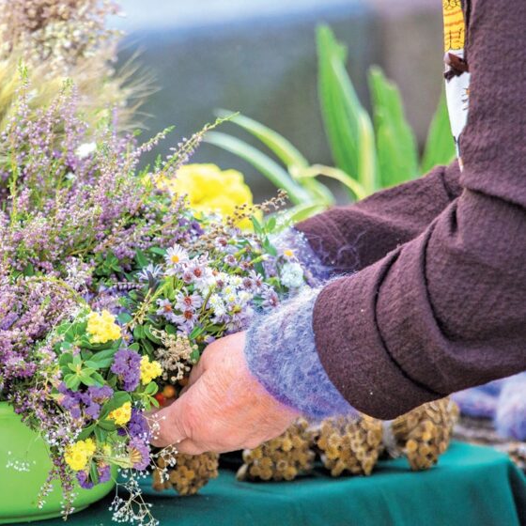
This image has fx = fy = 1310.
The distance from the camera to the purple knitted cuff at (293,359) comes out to 100.2 centimetres.
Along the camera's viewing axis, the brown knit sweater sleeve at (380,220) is 121.5 centimetres out.
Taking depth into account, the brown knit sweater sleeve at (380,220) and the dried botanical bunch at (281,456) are 23.8 centimetres apart.
